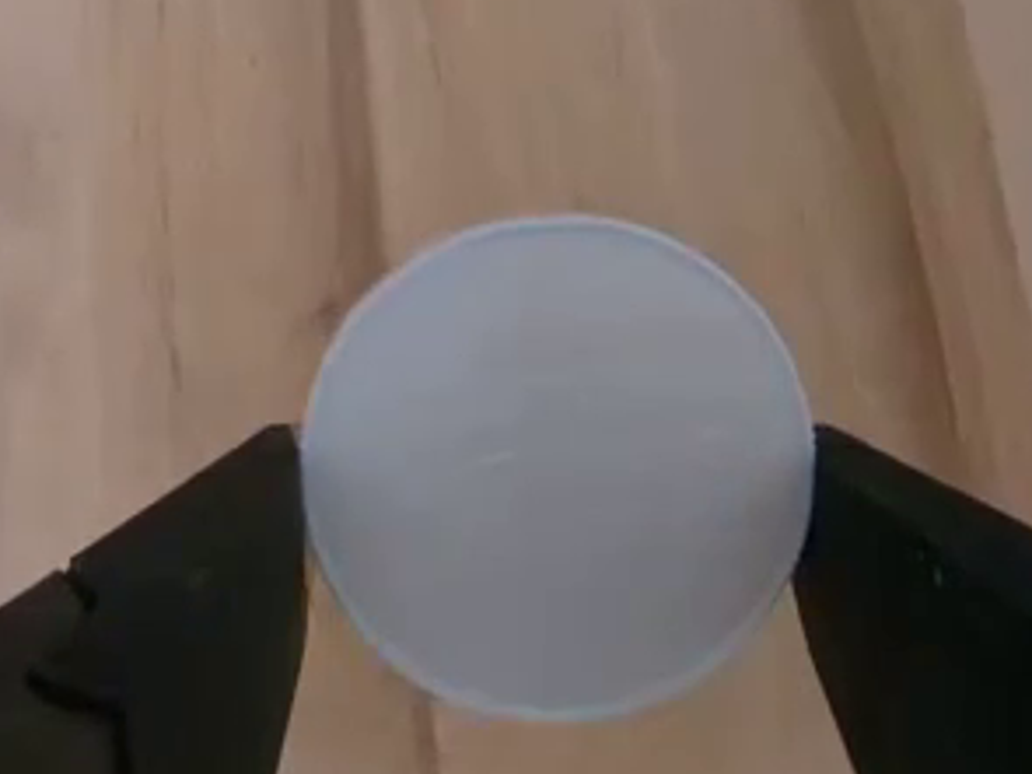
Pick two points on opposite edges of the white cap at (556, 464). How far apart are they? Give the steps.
Real span ≈ 4.4 cm
Endpoints: (556, 218), (556, 719)
Span in the image = 719 − 218 = 501 px
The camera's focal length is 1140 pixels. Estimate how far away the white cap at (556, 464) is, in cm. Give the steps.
Depth = focal length × real span ÷ span in the image = 1140 × 4.4 ÷ 501 = 10.0 cm
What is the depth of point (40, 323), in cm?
17.7
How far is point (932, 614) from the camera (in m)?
0.079
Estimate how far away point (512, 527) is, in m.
0.100
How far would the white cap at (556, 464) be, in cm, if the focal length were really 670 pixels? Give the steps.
Depth = focal length × real span ÷ span in the image = 670 × 4.4 ÷ 501 = 5.9 cm
